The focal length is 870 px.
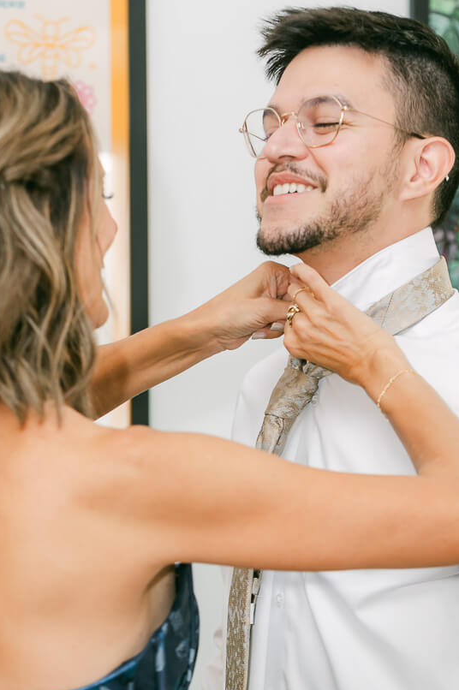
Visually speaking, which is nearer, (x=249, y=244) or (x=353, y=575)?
(x=353, y=575)

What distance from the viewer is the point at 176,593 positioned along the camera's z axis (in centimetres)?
96

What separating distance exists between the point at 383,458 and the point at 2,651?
50 centimetres

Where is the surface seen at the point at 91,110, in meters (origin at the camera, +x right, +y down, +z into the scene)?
(-0.27, -0.46, 1.68)

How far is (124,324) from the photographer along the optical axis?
68.0 inches

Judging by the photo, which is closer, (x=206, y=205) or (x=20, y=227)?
(x=20, y=227)

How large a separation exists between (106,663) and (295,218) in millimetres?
626

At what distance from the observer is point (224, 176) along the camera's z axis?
1.74 m

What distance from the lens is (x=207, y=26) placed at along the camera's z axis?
170cm

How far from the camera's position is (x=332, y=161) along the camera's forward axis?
119 cm

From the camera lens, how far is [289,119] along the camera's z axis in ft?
4.02

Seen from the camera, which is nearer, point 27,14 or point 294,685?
point 294,685

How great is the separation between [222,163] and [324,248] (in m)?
0.58

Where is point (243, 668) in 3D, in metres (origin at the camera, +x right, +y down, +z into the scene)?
(0.02, 0.39, 1.06)

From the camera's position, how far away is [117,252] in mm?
1707

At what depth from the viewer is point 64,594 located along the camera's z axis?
81cm

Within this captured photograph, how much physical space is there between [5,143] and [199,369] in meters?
1.04

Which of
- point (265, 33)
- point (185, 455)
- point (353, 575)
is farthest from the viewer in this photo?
point (265, 33)

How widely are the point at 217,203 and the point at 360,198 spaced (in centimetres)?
60

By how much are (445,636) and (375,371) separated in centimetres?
34

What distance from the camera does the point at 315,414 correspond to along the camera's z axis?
3.80 feet

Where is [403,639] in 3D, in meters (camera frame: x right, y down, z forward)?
(0.20, 0.34, 1.01)

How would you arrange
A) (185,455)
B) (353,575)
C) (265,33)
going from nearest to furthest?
(185,455)
(353,575)
(265,33)
